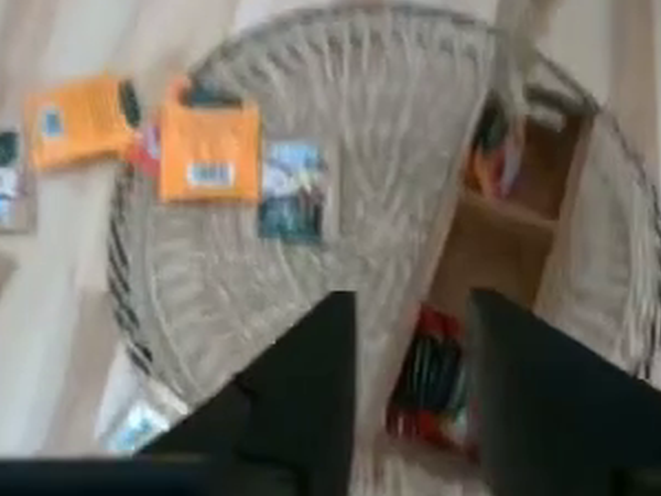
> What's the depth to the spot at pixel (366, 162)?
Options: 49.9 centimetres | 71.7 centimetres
49.9 centimetres
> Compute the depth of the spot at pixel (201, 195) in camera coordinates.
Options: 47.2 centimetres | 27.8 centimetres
47.2 centimetres
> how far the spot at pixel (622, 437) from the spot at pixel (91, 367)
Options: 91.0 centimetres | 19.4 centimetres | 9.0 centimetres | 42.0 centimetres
42.0 centimetres
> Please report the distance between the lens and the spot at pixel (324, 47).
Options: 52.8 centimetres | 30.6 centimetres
52.8 centimetres
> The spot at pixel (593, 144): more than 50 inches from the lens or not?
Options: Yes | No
No
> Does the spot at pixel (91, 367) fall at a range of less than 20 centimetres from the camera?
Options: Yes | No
No
